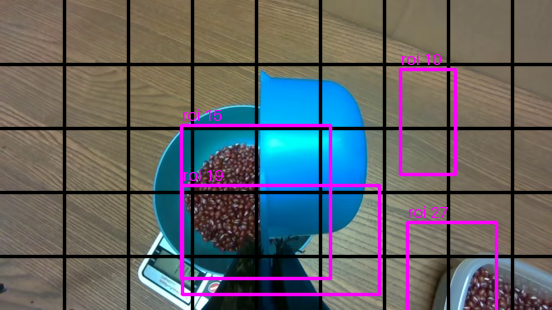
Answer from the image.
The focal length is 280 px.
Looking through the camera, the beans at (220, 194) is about 0.309 m away.
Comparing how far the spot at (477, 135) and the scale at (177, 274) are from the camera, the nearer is the scale at (177, 274).
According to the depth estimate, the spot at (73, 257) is 0.342 m from the camera.
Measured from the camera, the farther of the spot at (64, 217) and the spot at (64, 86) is the spot at (64, 86).
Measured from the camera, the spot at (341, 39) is 0.450 m away.
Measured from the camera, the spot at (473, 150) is 0.388 m away.
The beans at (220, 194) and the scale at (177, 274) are 0.110 m apart.
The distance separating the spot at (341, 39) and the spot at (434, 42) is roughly 0.140 m.
